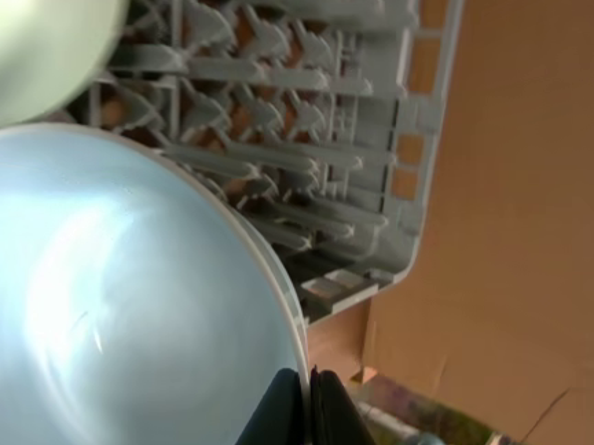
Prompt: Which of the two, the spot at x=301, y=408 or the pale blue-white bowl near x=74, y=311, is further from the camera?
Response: the pale blue-white bowl near x=74, y=311

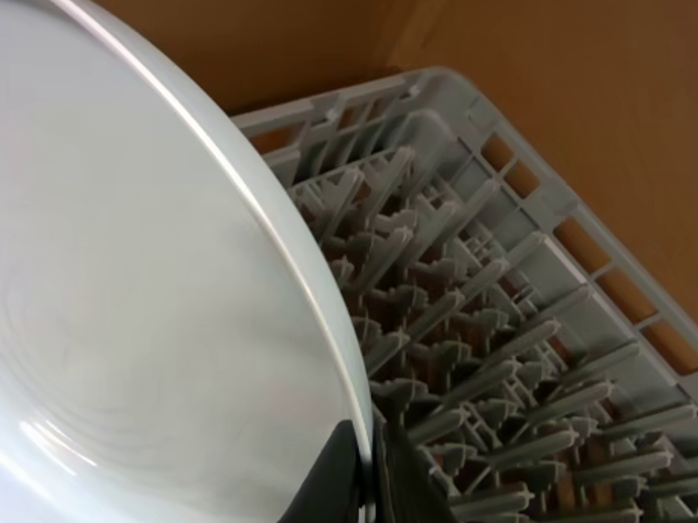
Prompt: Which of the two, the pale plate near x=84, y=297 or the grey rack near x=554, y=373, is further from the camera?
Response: the grey rack

